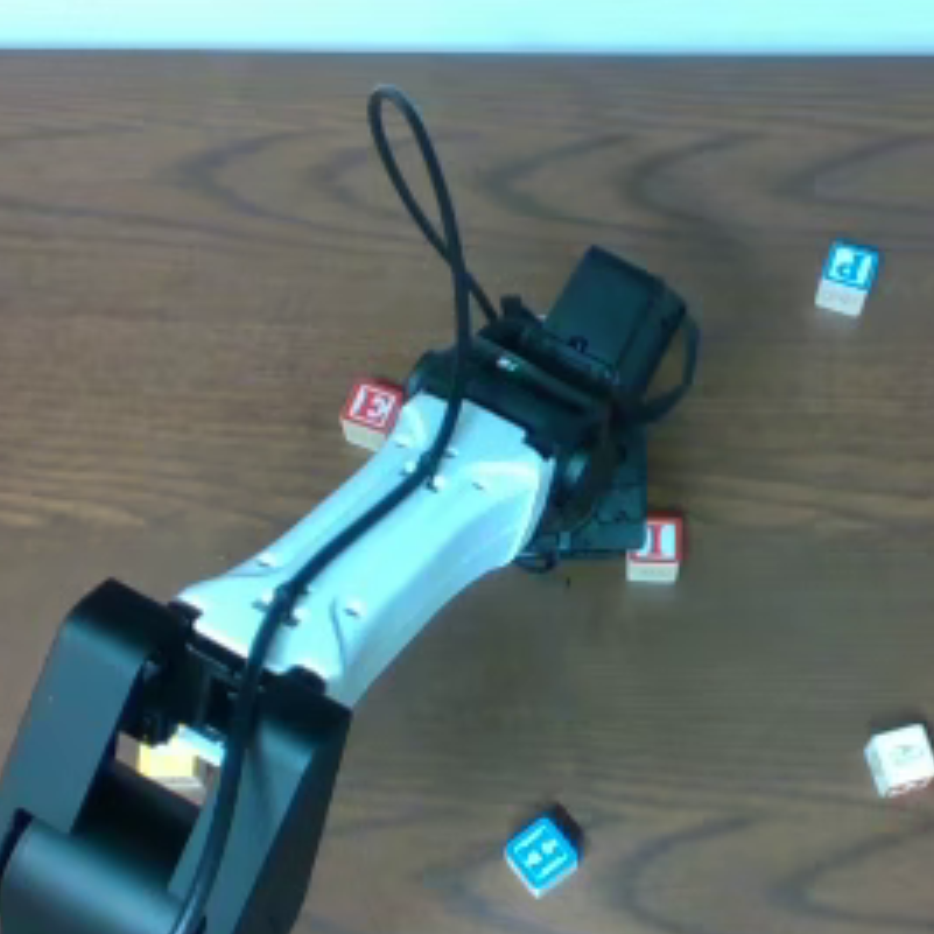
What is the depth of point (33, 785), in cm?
50.1
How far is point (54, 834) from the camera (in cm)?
50.2
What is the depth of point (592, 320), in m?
0.710
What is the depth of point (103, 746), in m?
0.492
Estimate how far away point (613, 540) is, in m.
0.828
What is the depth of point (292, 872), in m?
0.518
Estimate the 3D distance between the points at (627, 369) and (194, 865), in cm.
33.5
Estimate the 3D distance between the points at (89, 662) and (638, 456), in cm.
39.7
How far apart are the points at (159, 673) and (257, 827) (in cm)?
6.9
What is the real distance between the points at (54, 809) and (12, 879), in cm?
3.0
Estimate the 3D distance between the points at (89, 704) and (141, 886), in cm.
6.0
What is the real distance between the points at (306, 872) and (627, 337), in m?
0.296
